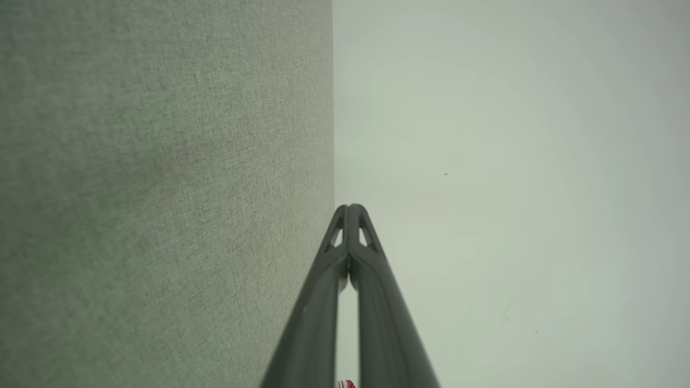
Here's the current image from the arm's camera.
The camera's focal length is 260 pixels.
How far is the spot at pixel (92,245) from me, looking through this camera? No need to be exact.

0.08 m

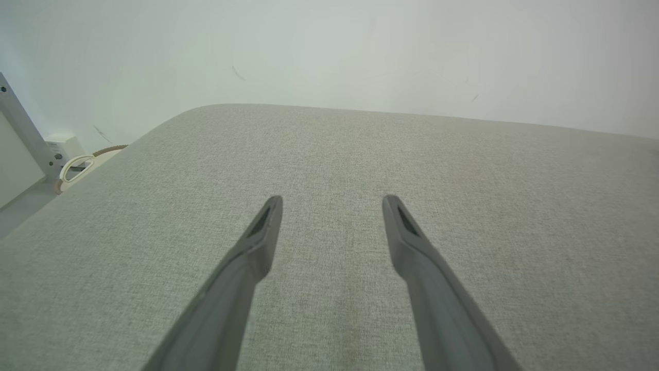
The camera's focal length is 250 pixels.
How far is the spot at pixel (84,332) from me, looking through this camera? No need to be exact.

0.15 m

